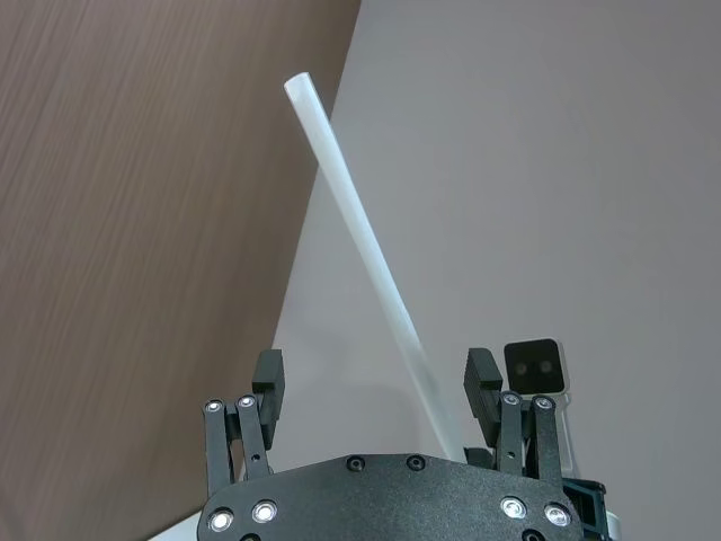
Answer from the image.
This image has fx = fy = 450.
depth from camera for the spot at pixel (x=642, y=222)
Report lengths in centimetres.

74

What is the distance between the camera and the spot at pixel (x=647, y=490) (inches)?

26

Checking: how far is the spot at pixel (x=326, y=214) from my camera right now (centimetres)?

91

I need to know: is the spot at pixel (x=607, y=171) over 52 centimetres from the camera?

yes

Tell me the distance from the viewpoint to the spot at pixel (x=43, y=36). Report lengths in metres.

0.34

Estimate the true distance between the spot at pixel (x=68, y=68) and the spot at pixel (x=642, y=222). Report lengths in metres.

0.82

